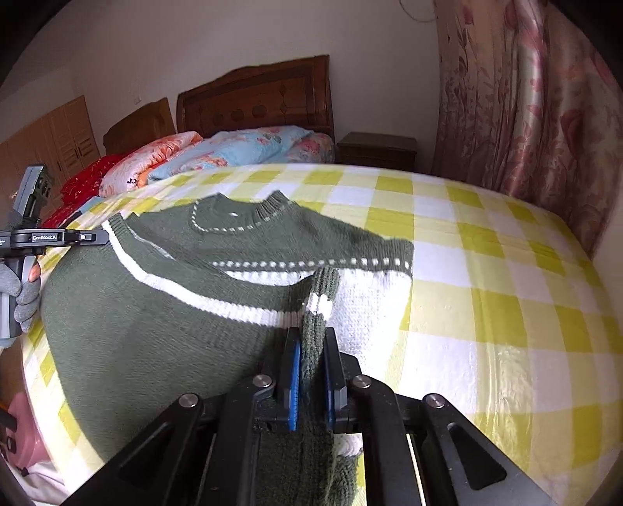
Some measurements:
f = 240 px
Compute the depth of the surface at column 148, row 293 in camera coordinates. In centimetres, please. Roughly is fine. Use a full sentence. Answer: In camera coordinates, the surface at column 148, row 293 has a depth of 19 cm.
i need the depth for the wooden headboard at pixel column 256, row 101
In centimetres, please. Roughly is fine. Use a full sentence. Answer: Seen from the camera, the wooden headboard at pixel column 256, row 101 lies at a depth of 144 cm.
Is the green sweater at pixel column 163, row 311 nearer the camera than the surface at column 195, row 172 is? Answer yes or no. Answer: Yes.
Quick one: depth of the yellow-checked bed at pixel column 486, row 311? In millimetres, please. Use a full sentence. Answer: From the viewpoint of this photo, the yellow-checked bed at pixel column 486, row 311 is 159 mm away.
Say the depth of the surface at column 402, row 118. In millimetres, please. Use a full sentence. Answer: Relative to the camera, the surface at column 402, row 118 sits at a depth of 1286 mm.
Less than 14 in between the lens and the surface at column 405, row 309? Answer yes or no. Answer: Yes.
